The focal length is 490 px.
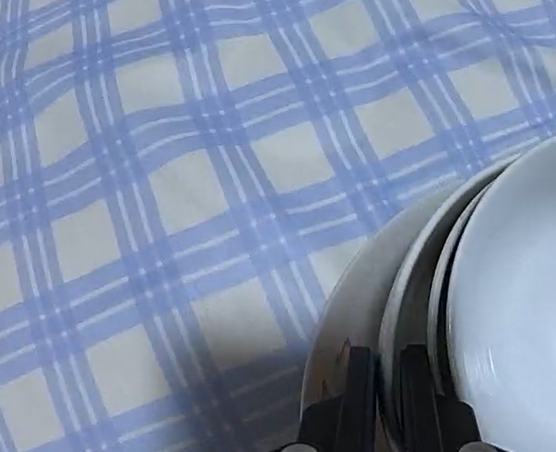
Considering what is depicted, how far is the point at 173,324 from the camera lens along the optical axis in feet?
0.61

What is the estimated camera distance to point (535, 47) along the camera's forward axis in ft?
0.73

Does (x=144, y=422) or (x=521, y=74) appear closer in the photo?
(x=144, y=422)

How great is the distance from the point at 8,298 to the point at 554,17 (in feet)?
1.03

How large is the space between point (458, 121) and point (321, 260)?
93 millimetres

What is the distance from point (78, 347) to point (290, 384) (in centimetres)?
8.8

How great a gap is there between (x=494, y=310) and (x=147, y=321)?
0.421ft

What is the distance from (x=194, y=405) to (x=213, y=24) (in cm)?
17.4

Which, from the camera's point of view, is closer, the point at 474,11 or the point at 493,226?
the point at 493,226

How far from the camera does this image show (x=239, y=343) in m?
0.18

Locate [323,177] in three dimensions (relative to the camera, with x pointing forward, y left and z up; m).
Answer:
(0.204, -0.019, 0.020)

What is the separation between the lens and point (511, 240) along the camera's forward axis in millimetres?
123

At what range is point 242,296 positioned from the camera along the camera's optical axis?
0.617ft

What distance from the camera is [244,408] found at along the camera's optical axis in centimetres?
17.5

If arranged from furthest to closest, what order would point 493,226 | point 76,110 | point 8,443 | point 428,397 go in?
point 76,110
point 8,443
point 493,226
point 428,397

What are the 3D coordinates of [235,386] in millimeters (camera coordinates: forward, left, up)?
(177, 18, -60)

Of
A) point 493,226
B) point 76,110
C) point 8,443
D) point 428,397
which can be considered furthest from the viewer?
point 76,110

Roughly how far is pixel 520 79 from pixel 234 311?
0.18m

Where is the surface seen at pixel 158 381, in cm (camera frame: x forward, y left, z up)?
(17.8, 4.8, -5.9)

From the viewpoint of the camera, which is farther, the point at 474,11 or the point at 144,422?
the point at 474,11

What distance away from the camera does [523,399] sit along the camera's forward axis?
12.2 cm

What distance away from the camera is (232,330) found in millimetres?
184

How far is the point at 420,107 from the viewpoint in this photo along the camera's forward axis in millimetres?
214
